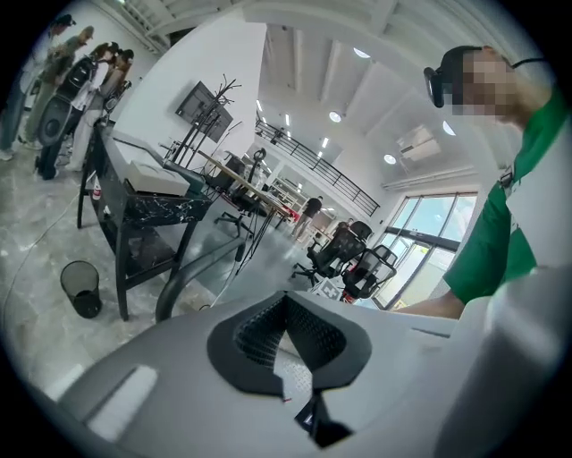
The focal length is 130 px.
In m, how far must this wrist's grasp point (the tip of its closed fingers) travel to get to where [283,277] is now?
1.713

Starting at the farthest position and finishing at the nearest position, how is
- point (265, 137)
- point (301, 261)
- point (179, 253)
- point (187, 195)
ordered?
point (265, 137) > point (301, 261) > point (179, 253) > point (187, 195)

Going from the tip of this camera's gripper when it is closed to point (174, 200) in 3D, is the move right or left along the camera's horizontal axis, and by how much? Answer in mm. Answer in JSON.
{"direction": "left", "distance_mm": 468}

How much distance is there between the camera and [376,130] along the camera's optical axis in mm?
4433

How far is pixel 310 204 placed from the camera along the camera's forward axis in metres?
4.553

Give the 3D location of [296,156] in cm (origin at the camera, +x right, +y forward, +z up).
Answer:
(58.8, 613.3, 339.1)

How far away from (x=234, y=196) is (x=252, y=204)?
0.268 m

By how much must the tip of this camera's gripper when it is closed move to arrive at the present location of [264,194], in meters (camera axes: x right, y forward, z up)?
(-0.162, 0.964, 0.316)

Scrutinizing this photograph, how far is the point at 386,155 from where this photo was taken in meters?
4.325

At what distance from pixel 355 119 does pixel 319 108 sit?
5.707 ft

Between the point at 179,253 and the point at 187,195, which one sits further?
the point at 179,253

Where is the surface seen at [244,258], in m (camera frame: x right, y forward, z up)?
(-0.457, 1.515, -0.358)

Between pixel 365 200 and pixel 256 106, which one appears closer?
pixel 256 106

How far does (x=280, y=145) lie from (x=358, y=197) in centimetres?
463.9

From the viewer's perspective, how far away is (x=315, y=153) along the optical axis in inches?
247.60

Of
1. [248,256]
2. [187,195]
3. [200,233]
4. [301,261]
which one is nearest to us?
[187,195]

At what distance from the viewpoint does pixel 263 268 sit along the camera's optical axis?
158.7 cm

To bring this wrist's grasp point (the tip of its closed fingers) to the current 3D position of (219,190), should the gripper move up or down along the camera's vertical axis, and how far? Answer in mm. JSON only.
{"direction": "up", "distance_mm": 968}

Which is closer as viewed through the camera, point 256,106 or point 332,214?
point 256,106

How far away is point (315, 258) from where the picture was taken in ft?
5.892

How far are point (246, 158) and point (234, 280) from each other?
233.59 inches

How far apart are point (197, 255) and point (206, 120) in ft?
8.024

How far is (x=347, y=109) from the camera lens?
4614 mm

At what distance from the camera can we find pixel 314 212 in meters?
4.569

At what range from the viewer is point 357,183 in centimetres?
610.0

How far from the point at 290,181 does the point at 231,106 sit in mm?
4883

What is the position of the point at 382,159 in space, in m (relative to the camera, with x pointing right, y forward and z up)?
(4.845, 5.476, 3.341)
